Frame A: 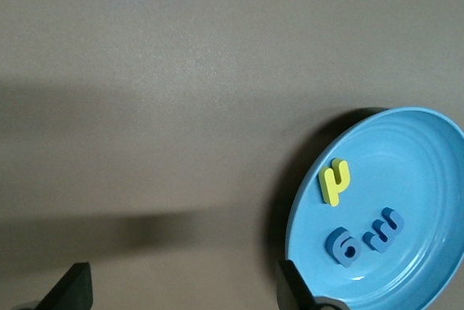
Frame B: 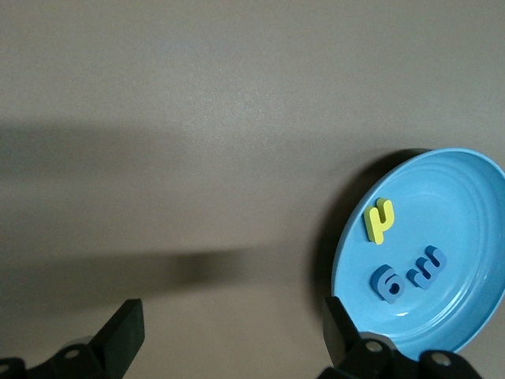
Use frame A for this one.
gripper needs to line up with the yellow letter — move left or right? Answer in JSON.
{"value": "right"}
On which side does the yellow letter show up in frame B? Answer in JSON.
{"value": "right"}
